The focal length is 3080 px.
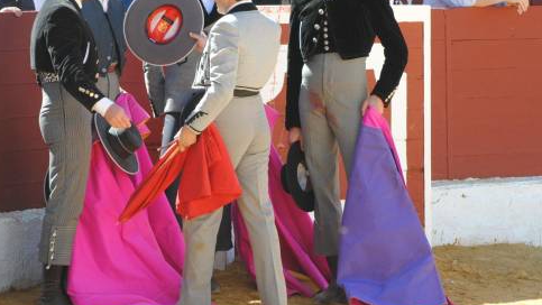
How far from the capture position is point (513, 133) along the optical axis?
702 inches

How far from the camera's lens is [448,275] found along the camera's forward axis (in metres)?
15.3

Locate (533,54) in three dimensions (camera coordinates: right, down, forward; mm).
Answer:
(1521, -569, 17830)

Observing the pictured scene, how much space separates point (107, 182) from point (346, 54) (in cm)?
117

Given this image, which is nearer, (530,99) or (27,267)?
(27,267)

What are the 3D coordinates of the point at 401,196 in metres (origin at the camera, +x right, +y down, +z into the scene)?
(0.57, 0.19, 13.40)

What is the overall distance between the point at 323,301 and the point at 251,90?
1.65 meters

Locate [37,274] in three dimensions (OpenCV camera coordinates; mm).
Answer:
(-1046, 545, 13809)

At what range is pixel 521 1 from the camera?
1731 centimetres

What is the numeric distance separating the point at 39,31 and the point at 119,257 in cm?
122

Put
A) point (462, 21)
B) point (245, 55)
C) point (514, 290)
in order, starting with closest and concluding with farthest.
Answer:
1. point (245, 55)
2. point (514, 290)
3. point (462, 21)

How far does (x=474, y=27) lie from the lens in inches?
685

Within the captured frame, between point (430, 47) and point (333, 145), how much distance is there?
3008mm

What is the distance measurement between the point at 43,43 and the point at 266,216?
1.12 m

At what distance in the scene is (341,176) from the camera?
51.8 ft

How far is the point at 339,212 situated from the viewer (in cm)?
1350

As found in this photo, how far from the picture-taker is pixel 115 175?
12998 millimetres

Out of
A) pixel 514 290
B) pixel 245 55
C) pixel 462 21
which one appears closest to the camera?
pixel 245 55

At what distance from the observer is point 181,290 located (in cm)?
1235

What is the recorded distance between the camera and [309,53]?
1320 centimetres

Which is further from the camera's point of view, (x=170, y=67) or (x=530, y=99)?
(x=530, y=99)

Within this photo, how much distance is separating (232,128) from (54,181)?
845mm

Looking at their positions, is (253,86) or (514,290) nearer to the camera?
(253,86)
